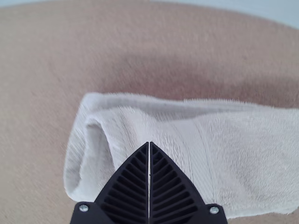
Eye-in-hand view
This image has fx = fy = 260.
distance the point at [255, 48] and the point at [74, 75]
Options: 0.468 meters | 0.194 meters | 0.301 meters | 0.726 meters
0.194 meters
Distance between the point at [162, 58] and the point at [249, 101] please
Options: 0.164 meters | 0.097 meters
0.097 meters
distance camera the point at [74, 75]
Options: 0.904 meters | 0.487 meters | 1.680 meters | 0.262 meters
0.262 meters
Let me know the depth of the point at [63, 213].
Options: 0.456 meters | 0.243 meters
0.243 meters
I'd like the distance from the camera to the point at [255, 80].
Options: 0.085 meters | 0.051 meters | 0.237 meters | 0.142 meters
0.237 meters
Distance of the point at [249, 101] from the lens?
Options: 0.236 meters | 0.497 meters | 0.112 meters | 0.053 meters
0.236 meters
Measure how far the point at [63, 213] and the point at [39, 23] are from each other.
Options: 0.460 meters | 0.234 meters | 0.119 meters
0.234 meters
